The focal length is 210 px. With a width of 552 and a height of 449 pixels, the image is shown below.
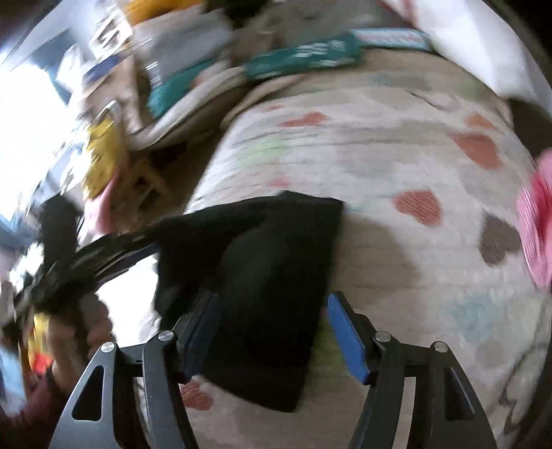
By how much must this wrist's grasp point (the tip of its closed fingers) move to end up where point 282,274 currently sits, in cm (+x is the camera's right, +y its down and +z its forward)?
(0.7, -0.6, 4.6)

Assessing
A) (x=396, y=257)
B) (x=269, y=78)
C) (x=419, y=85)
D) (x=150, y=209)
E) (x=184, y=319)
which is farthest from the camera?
(x=150, y=209)

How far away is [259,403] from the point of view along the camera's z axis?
148 millimetres

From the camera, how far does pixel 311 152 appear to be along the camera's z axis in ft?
0.990

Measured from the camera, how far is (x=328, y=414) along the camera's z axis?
0.126 m

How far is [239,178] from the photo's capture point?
32.0 cm

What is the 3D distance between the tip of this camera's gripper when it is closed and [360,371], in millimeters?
75

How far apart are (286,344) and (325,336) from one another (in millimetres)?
37

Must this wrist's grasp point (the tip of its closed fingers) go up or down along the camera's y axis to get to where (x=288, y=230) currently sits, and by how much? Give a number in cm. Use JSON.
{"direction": "up", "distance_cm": 4.3}

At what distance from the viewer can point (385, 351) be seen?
62 mm

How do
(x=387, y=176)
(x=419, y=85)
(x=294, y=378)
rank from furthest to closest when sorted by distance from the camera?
(x=419, y=85) → (x=387, y=176) → (x=294, y=378)

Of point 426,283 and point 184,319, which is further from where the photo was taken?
point 426,283

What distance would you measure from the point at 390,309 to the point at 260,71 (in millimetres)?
603

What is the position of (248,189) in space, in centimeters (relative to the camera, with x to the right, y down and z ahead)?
(-3.5, -6.9, 29.9)

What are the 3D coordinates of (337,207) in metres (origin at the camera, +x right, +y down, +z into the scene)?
(0.069, -0.033, 0.217)

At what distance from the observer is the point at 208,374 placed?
162 millimetres

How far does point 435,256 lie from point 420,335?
0.268 ft

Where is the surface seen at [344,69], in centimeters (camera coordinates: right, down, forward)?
(17.5, -41.3, 37.7)

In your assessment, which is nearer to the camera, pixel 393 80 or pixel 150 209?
pixel 393 80

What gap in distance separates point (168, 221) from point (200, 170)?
0.957 meters

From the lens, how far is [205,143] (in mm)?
1222

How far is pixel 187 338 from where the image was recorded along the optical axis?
0.072m

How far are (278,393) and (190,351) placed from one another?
123 mm

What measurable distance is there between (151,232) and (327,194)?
0.204 meters

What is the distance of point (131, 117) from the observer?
599 millimetres

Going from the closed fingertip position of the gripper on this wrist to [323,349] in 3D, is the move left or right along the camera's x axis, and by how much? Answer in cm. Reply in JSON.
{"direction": "right", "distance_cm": 4.4}

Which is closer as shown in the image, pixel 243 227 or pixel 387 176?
pixel 243 227
